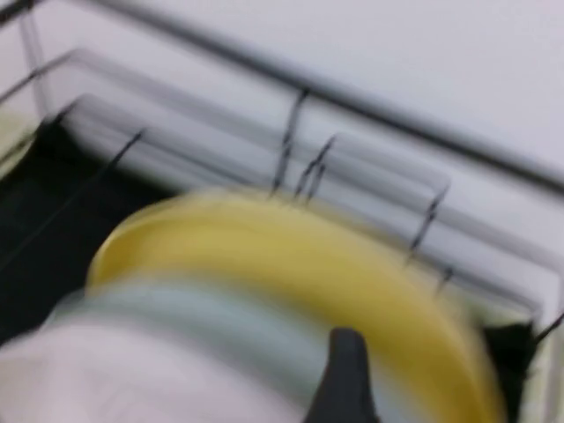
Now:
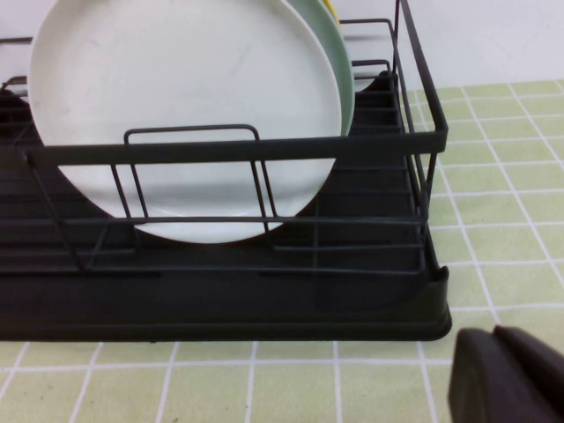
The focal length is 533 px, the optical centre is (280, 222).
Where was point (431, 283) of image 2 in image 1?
out of view
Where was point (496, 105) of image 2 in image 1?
out of view
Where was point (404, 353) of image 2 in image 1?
out of view
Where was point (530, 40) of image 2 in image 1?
out of view
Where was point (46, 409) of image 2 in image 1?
out of view
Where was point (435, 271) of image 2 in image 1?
out of view
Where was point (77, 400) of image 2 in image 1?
out of view
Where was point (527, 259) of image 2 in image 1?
out of view
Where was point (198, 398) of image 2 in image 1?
out of view
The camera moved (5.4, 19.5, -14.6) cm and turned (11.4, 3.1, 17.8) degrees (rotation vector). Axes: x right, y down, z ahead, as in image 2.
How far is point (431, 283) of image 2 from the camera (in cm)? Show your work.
Match in image 1: out of view, so can't triangulate
Depth by eye ≈ 31.2 cm
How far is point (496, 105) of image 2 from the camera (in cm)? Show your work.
Match in image 1: out of view, so can't triangulate
Depth by eye ≈ 51.9 cm
